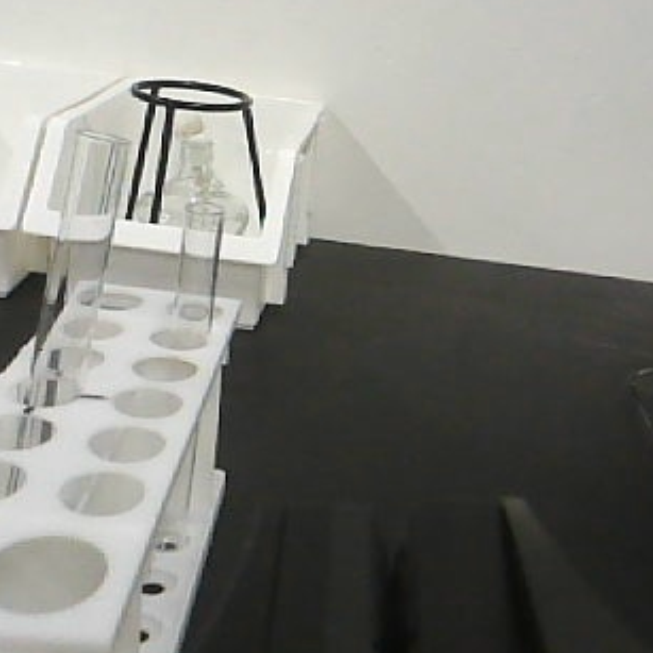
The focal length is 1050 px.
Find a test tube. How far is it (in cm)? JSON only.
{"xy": [92, 194], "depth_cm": 33.7}
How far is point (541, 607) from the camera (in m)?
0.091
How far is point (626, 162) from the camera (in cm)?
84.7
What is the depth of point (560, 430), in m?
0.600
